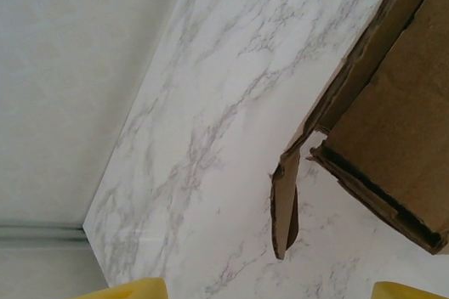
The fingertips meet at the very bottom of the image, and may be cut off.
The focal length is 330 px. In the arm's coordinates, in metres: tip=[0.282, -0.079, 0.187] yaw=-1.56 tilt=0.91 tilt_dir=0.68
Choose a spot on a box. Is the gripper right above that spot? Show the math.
Box: pixel (427, 114)
Spot straight below the gripper: (431, 268)
Error right in the image ≈ 0.042 m
Error up in the image ≈ 0.050 m
Image right, in the arm's axes = (cos(yaw), sin(yaw)) = (cos(-1.56), sin(-1.56)) = (0.011, -1.000)
Image up, in the arm's axes = (-sin(yaw), cos(yaw)) = (1.000, 0.011)
Move = error right · image right + error up · image up = 0.042 · (0.011, -1.000) + 0.050 · (1.000, 0.011) = (0.050, -0.041) m
Goal = tip + move = (0.282, -0.079) + (0.050, -0.041) = (0.332, -0.120) m
Length of the move = √(0.050² + (-0.041)²) = 0.065 m
Lined up (within 0.02 m)? 0.065 ≥ 0.02, so no
